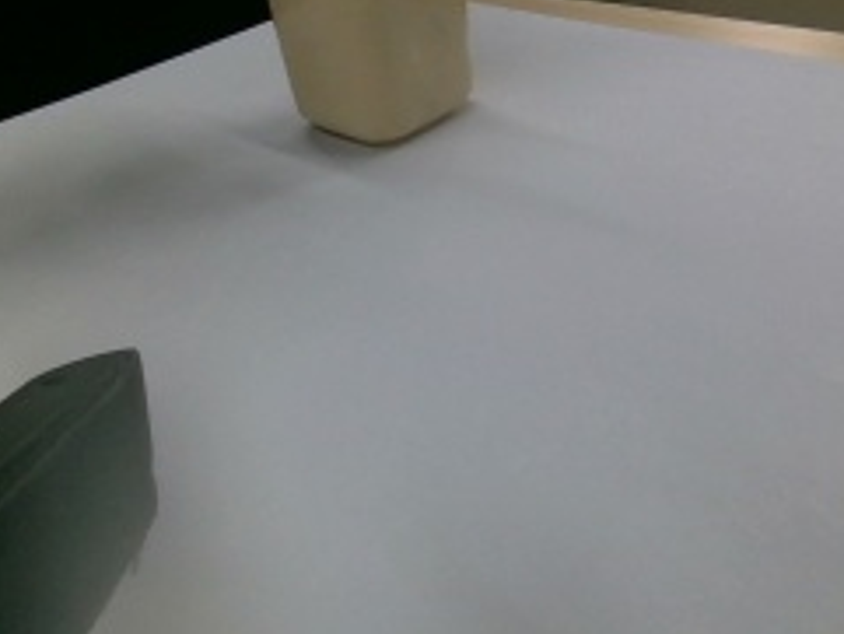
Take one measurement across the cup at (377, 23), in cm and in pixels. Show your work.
Real size ≈ 9.6 cm
Endpoints: (278, 30), (463, 17)
Size in the image = sqrt((463 - 278)^2 + (30 - 17)^2) = 185 px
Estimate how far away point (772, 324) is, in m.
0.25
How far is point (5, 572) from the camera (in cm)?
6.4
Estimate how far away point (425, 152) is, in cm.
39.4
